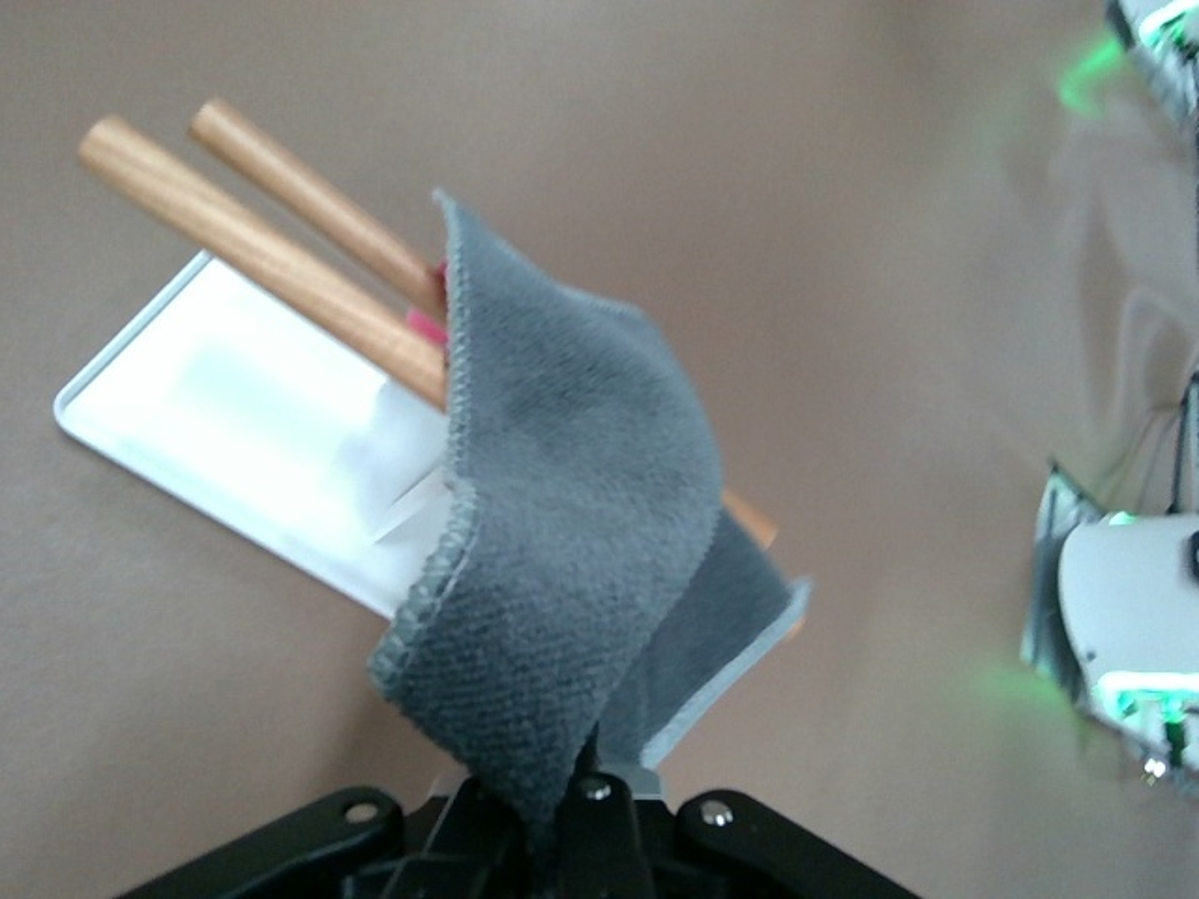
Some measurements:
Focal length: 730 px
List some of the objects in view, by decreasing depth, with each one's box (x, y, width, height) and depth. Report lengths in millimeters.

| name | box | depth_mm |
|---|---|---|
| white plastic tray | [54, 253, 396, 363] | 283 |
| wooden stick | [189, 99, 257, 223] | 209 |
| wooden stick | [79, 118, 367, 290] | 164 |

